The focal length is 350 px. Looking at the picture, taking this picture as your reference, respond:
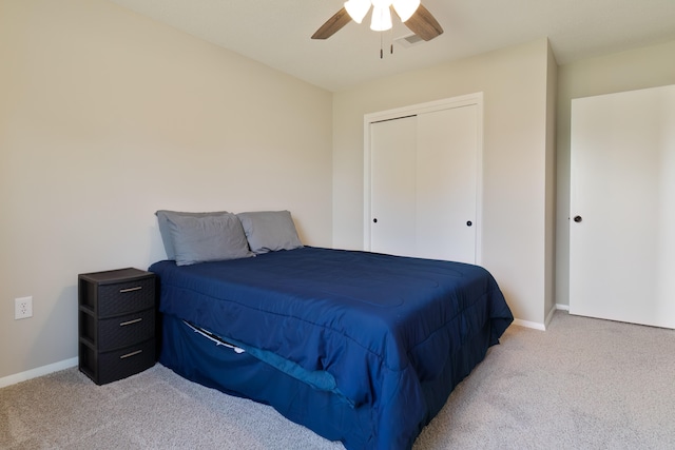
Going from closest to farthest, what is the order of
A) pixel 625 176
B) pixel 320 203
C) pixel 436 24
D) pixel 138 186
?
1. pixel 436 24
2. pixel 138 186
3. pixel 625 176
4. pixel 320 203

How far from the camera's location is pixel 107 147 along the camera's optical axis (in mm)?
2414

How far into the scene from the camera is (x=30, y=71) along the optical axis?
2.09m

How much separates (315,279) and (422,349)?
738 millimetres

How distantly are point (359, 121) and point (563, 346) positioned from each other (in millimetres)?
3000

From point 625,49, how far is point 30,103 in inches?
182

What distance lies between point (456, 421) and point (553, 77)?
10.3ft

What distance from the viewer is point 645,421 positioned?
174 cm

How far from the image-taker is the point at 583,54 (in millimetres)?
3273

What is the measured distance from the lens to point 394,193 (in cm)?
395

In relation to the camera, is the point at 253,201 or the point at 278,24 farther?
the point at 253,201

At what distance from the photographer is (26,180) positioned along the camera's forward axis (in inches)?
82.2

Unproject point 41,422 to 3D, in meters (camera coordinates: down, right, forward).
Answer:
(0.96, -1.45, 1.72)

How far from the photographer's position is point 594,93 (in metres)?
3.38

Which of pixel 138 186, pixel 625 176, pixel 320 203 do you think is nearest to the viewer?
pixel 138 186

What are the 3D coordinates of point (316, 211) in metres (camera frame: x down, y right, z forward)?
(-0.16, -0.25, 4.21)

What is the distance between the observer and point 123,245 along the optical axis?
2508mm

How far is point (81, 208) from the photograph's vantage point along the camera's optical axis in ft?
7.56

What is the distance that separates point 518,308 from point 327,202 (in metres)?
2.35

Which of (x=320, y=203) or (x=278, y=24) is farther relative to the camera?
(x=320, y=203)

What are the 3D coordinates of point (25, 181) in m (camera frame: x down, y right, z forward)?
(-0.26, -1.84, 2.09)

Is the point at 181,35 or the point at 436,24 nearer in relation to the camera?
the point at 436,24

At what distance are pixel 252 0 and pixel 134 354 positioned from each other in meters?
2.47
